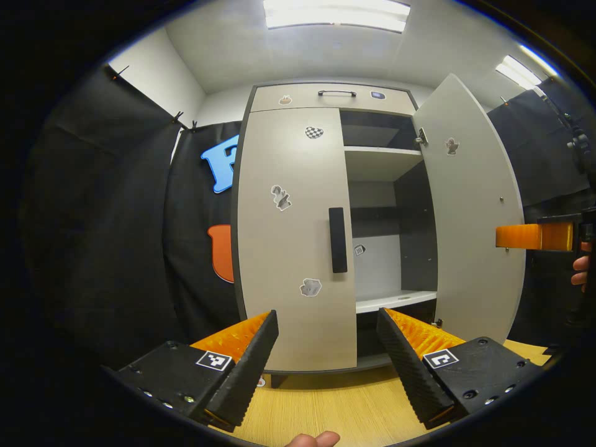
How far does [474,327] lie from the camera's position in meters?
0.231

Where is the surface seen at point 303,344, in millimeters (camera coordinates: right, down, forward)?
(1, 307, 371)

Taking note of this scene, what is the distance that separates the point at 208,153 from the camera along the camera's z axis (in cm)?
91.7

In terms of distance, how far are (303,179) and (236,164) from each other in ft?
0.530

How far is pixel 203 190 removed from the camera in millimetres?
887

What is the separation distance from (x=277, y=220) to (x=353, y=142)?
1.524 ft

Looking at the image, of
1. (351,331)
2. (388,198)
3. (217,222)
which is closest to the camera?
(351,331)

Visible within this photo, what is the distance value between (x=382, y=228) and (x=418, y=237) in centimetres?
17.8

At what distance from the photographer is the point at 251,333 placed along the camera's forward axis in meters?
0.110

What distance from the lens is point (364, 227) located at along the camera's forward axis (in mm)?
703

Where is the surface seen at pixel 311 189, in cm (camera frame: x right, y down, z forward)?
(2.7, -8.1, 41.5)

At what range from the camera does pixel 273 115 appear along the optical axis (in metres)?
0.451

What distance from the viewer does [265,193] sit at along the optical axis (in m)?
0.417

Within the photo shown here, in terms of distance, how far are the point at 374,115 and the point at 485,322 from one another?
656mm

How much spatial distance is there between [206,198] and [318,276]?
2.424 ft

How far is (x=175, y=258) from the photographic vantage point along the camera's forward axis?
818 mm

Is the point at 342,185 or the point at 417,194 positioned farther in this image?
the point at 417,194

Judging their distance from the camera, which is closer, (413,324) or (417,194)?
(413,324)

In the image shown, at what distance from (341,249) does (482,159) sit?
34.3 cm

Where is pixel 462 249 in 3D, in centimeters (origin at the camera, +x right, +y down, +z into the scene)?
(34.7, 6.4, 31.5)

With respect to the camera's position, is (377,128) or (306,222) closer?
(306,222)

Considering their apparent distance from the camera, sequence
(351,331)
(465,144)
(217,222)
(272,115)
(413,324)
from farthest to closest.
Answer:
(217,222)
(272,115)
(351,331)
(465,144)
(413,324)

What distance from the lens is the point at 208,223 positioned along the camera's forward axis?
0.864m
